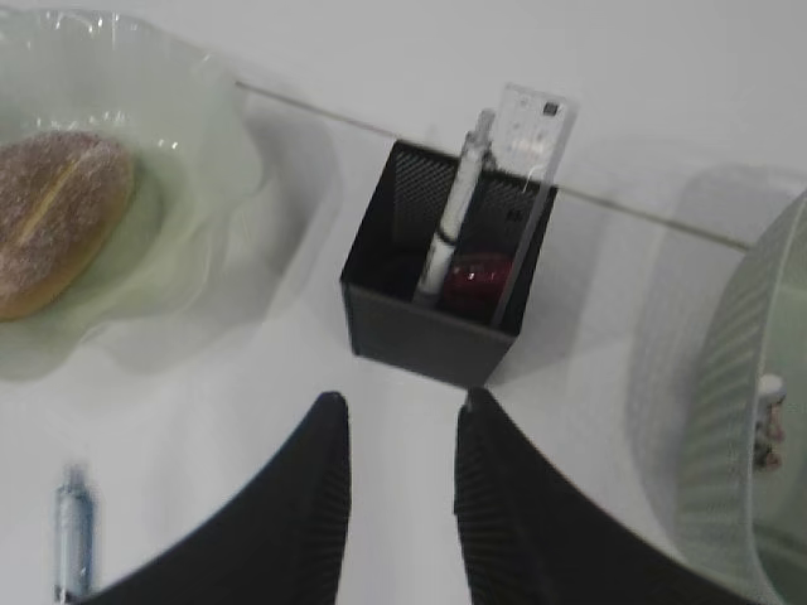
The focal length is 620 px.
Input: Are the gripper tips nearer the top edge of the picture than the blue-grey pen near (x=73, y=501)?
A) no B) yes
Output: B)
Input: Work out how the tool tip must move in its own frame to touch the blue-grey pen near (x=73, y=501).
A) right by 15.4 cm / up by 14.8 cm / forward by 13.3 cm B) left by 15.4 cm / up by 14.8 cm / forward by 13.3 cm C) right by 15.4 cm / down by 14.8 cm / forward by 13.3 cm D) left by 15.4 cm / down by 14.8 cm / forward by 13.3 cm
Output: D)
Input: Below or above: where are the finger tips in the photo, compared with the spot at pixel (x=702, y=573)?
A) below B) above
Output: B)
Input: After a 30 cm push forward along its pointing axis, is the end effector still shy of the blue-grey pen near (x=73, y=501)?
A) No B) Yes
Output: A)
